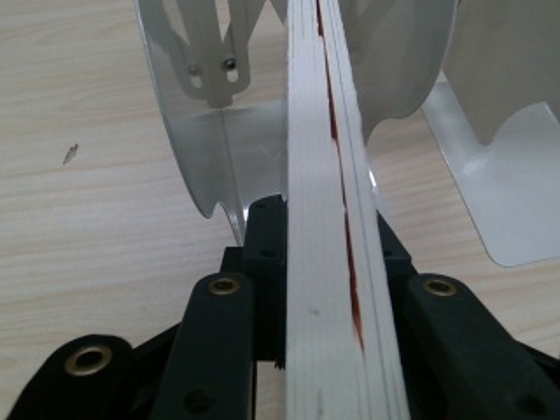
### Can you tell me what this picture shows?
A black gripper is holding what looks like a book or stack of pages seen edge-on, with grey metal pieces resembling bookends standing on a pale wood-grain surface.

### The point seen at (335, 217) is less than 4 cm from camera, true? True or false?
false

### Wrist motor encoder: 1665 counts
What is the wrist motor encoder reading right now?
The wrist motor encoder reads 1665 counts.

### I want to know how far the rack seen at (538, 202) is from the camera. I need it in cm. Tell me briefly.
Roughly 22.9 cm from the viewpoint.

